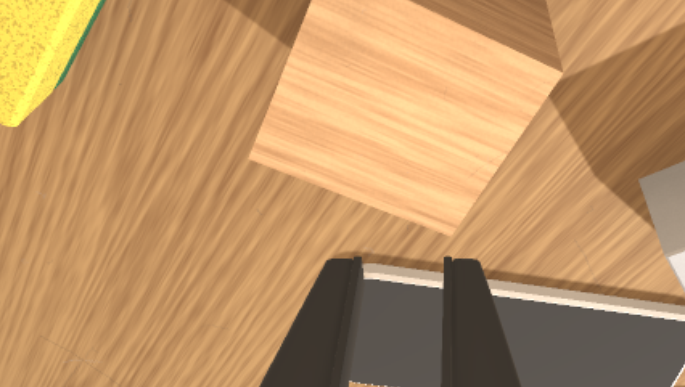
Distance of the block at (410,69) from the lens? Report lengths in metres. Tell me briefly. Approximately 0.147 m.
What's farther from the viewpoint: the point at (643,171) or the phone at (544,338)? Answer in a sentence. The phone at (544,338) sits farther back.
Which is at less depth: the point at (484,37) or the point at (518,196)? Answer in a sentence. The closer one is the point at (484,37).
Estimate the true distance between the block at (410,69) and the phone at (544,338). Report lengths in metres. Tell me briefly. Roughly 0.172 m in a straight line.
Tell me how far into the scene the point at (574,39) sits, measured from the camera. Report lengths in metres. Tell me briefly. 0.195 m or so.
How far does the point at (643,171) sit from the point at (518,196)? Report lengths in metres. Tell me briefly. Just about 0.047 m.
